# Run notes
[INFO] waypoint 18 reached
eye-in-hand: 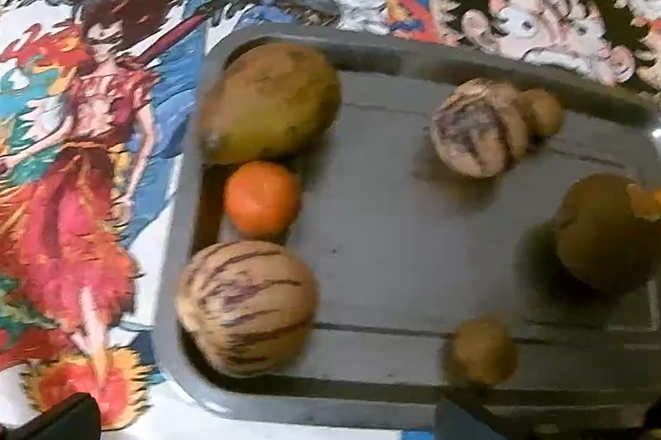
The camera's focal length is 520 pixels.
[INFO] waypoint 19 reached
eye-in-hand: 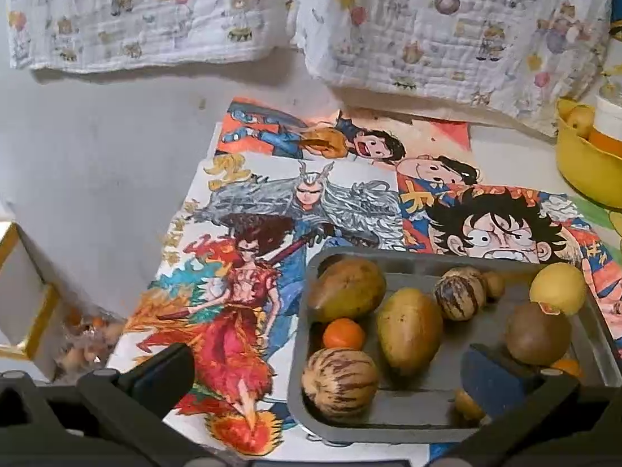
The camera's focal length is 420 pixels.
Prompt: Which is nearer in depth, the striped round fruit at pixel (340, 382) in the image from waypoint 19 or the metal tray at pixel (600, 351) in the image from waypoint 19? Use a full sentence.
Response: When the striped round fruit at pixel (340, 382) in the image from waypoint 19 and the metal tray at pixel (600, 351) in the image from waypoint 19 are compared by distance to the camera, the closer is the striped round fruit.

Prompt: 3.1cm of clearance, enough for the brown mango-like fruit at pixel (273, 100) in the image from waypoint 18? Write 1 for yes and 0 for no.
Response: 0

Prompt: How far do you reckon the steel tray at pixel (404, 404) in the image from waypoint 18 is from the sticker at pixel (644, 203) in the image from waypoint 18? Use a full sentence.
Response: The distance from the steel tray at pixel (404, 404) in the image from waypoint 18 to the sticker at pixel (644, 203) in the image from waypoint 18 is 14.6cm.

